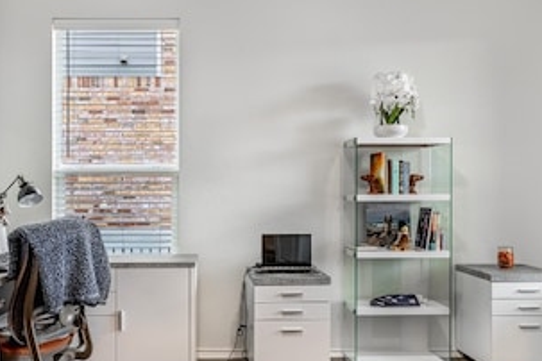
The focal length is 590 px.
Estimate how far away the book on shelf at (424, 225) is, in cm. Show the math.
Edges: (426, 207), (420, 248)
Physical span ≈ 28.0 cm
Apparent span = sqrt((426 - 420)^2 + (248 - 207)^2) = 41 px
Distance = focal length * physical span / apparent span = 590 * 28.0 / 41 = 402.9 cm
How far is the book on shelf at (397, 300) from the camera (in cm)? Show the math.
Edges: (370, 300), (419, 300)
Physical span ≈ 32.7 cm
Apparent span = 419 - 370 = 49 px
Distance = focal length * physical span / apparent span = 590 * 32.7 / 49 = 393.7 cm
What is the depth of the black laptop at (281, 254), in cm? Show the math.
Edges: (261, 251), (312, 252)
Physical span ≈ 34.2 cm
Apparent span = sqrt((312 - 261)^2 + (252 - 251)^2) = 51 px
Distance = focal length * physical span / apparent span = 590 * 34.2 / 51 = 395.6 cm
